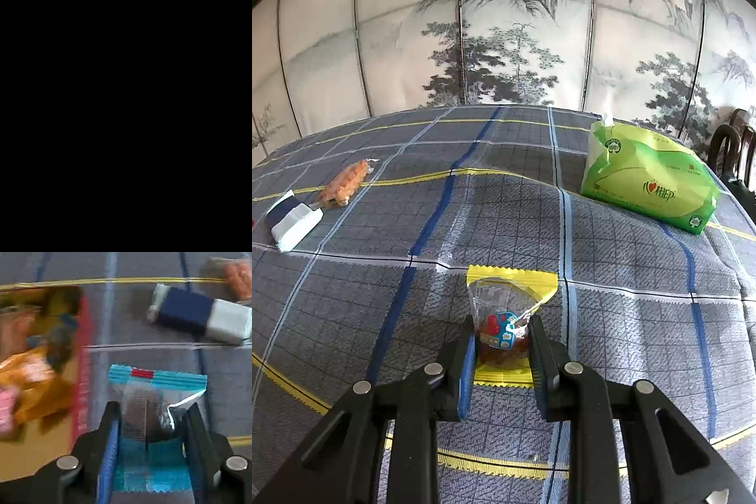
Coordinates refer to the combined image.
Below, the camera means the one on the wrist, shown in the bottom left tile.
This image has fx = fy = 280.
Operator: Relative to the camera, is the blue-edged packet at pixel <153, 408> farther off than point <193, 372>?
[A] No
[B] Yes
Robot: A
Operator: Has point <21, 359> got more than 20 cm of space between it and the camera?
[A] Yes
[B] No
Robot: A
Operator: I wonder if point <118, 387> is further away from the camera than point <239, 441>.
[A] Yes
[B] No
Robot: B
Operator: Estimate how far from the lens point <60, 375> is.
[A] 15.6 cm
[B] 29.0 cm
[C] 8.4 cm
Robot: B
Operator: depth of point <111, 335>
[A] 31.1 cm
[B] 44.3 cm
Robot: A
